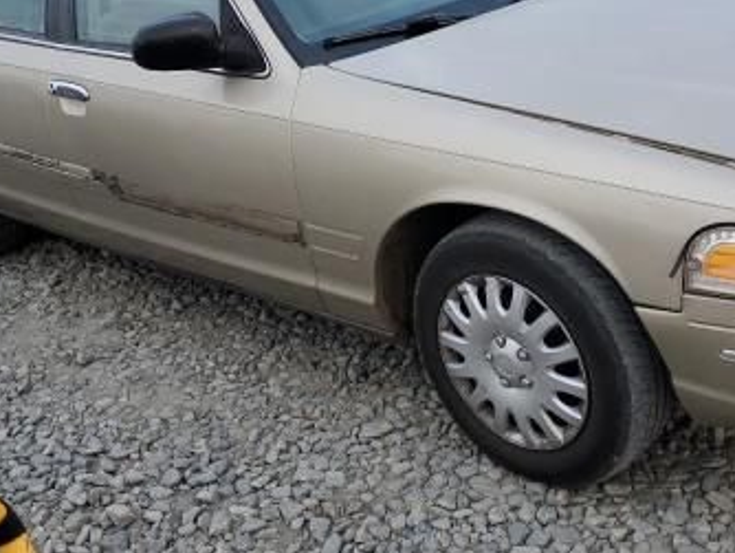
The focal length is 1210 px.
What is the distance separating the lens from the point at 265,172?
344 cm

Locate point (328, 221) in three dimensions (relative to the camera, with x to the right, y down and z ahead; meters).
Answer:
(-0.10, -0.15, 3.34)

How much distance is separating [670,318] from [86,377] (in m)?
2.31

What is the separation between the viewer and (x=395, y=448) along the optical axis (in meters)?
3.53

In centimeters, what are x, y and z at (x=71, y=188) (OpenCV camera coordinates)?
(-103, -31, 429)

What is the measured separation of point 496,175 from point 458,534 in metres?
0.94

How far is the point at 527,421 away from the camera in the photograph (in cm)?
310

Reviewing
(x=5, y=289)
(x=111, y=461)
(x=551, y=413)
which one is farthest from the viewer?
(x=5, y=289)

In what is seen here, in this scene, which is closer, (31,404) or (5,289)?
(31,404)

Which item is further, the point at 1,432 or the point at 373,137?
the point at 1,432

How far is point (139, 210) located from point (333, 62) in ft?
3.34

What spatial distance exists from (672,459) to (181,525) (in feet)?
4.39

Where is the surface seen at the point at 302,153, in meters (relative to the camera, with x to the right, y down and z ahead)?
(-0.18, -0.34, 3.30)

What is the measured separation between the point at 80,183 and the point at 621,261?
7.24 feet

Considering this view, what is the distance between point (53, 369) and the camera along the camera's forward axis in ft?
14.3

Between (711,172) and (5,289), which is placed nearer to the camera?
(711,172)

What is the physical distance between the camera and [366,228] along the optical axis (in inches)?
128

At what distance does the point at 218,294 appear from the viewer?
468 cm

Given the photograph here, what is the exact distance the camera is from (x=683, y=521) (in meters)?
3.00

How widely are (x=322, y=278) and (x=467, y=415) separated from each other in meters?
0.58

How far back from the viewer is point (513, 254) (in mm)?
2869

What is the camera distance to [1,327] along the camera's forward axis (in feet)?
15.6

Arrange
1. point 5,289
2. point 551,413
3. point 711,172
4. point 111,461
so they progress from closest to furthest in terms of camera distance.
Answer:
point 711,172 < point 551,413 < point 111,461 < point 5,289
